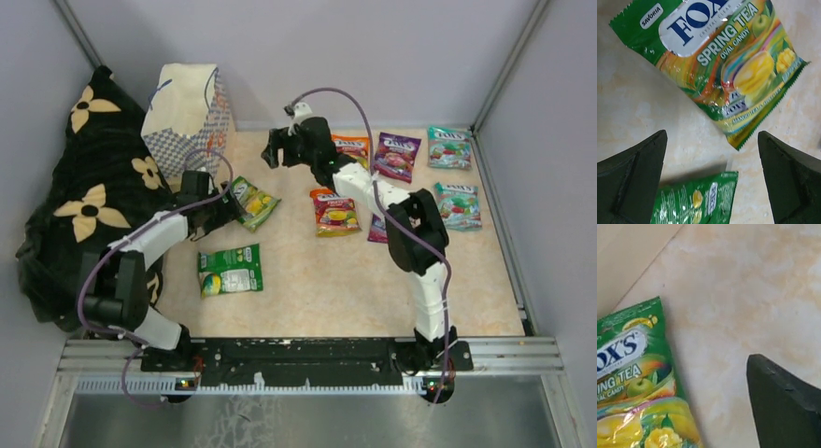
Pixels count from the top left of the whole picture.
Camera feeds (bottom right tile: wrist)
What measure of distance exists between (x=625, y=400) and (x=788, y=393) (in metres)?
0.222

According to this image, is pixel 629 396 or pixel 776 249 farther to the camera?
pixel 776 249

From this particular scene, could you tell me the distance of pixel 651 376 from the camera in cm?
30.1

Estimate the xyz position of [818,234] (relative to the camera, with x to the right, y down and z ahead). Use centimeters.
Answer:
(10.3, -9.5, 32.7)

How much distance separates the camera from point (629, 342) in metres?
0.319

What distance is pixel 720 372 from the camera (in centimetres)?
31.6

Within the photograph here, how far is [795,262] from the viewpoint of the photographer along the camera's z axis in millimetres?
326

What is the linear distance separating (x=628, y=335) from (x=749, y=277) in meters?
0.129

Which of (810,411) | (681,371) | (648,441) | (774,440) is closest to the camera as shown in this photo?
(810,411)

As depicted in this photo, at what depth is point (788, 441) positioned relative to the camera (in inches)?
4.07

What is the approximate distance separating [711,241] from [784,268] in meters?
0.081

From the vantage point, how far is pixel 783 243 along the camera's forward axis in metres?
0.334

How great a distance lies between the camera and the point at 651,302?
33.3cm

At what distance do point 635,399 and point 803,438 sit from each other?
22.4 centimetres

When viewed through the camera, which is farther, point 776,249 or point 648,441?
point 776,249

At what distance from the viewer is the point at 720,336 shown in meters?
0.325

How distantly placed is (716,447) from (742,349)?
87 millimetres

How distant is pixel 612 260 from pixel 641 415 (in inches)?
5.45

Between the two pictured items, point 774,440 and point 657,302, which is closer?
point 774,440

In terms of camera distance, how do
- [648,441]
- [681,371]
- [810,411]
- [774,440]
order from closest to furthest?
[810,411], [774,440], [648,441], [681,371]

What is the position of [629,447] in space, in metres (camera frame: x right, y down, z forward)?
(-0.067, 0.093, 0.288)

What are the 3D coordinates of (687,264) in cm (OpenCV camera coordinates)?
(-2.2, -7.4, 35.5)

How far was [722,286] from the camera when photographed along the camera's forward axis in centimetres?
33.8
